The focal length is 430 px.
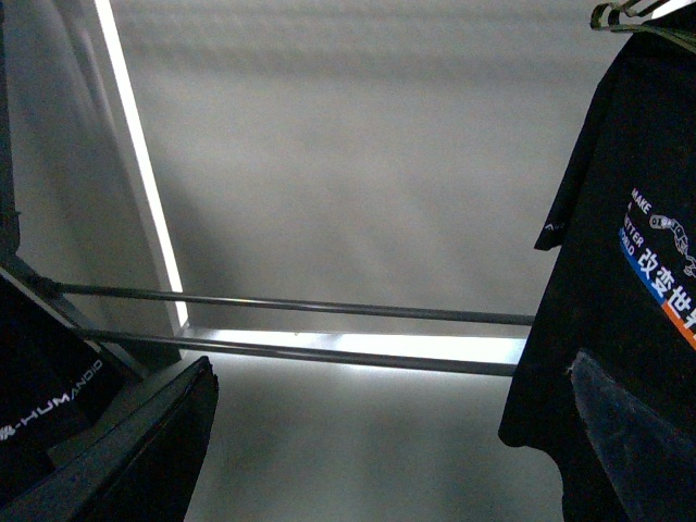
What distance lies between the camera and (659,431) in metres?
0.074

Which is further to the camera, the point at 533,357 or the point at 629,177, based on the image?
the point at 533,357

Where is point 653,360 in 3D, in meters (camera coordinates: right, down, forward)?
(0.386, 0.120, 0.544)

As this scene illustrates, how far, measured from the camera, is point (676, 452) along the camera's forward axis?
0.071m

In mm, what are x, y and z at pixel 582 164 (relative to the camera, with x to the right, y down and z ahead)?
(345, -150, 635)

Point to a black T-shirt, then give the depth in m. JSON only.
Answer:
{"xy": [625, 273], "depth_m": 0.592}

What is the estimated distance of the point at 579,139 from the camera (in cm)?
63.0

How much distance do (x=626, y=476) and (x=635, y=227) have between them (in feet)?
1.946

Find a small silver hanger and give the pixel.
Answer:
[642, 14]

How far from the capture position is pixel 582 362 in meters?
0.096

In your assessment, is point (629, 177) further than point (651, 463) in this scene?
Yes

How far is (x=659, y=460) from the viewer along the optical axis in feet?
0.244

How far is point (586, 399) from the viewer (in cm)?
9.3

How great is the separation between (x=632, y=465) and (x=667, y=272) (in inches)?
21.42

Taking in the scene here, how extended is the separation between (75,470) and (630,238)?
2.187 ft

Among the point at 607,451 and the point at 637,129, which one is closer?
the point at 607,451

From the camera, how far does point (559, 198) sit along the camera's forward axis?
677 mm

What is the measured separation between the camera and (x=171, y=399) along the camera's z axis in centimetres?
8.2

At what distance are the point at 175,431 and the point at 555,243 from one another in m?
0.732
